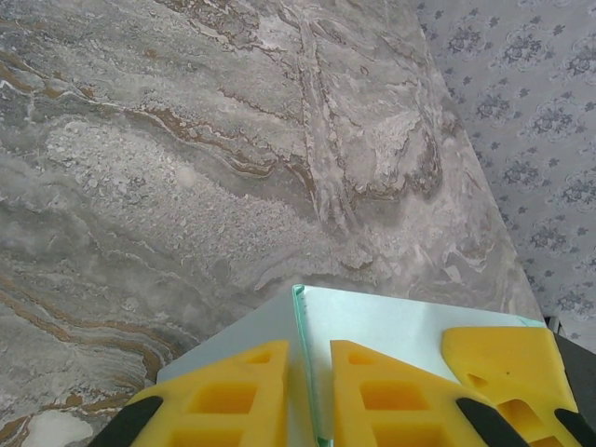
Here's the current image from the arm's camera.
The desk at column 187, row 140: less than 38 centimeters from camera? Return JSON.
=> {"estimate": true}
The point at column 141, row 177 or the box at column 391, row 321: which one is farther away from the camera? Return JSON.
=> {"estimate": "point at column 141, row 177"}
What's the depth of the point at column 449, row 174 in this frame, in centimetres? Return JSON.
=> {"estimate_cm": 45.9}
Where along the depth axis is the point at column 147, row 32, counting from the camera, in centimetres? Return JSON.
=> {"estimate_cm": 20.9}
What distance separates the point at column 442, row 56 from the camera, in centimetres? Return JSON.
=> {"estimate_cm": 60.5}
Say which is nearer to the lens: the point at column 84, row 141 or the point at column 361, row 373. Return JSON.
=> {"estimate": "point at column 361, row 373"}
